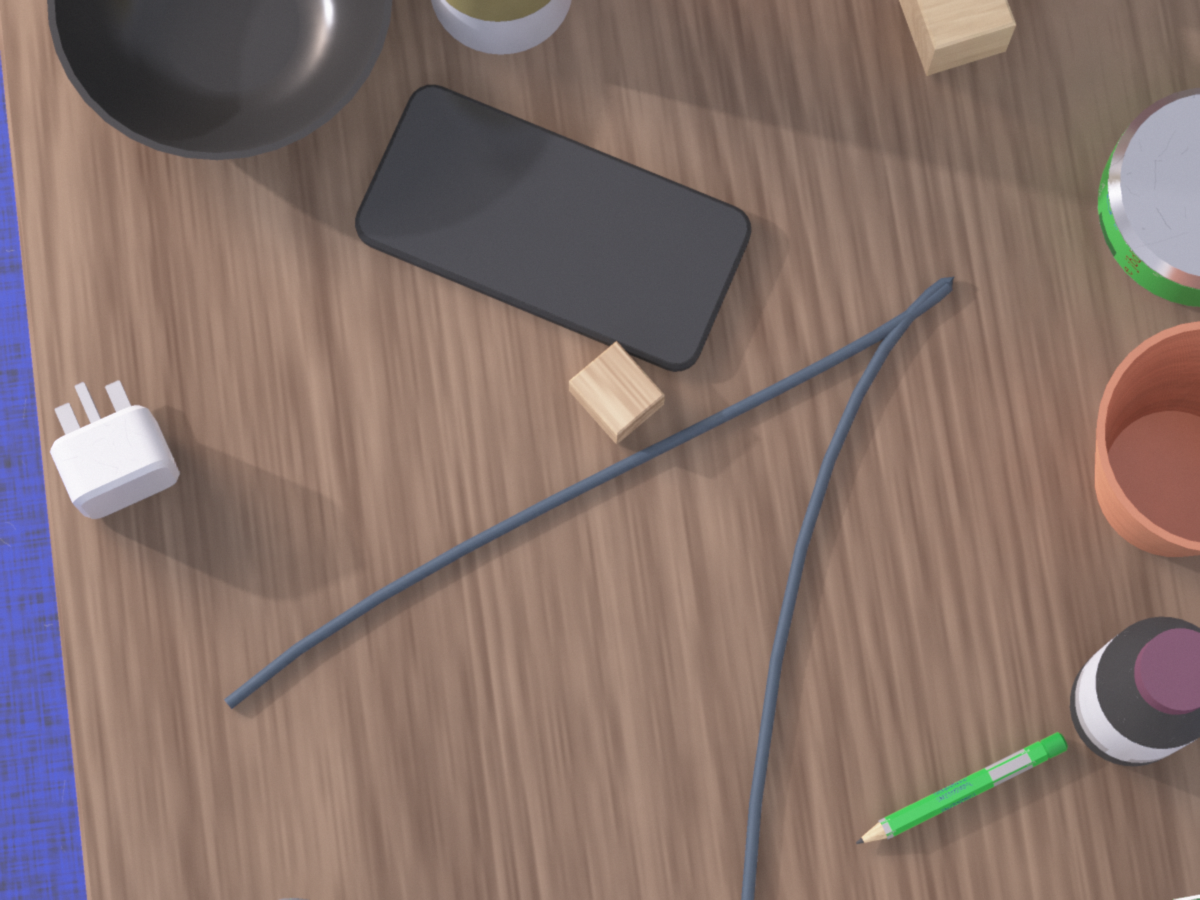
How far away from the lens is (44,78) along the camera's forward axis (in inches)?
49.90

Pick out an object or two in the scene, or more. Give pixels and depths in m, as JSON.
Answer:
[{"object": "plug", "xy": [112, 455], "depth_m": 1.192}, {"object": "bottle", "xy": [1140, 693], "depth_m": 1.120}]

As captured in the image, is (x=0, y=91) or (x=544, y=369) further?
(x=0, y=91)

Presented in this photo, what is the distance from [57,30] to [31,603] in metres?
0.88

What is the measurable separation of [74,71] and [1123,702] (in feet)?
1.58

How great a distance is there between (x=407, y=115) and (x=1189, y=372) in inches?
13.10

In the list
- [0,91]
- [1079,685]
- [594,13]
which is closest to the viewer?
[1079,685]

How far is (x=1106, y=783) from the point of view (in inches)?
47.59

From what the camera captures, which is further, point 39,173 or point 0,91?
point 0,91

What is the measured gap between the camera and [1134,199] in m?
1.22

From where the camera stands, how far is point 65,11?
1237mm

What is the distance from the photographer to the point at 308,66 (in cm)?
126.4

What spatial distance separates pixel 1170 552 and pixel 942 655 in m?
0.10

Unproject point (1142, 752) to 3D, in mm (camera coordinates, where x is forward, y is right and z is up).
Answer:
(1163, 206, -115)

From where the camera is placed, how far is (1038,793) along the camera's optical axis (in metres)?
1.21

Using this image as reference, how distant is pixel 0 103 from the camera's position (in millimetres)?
2114

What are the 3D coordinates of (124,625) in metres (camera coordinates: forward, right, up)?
(1.221, -0.190, -0.070)

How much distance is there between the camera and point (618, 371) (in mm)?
1223
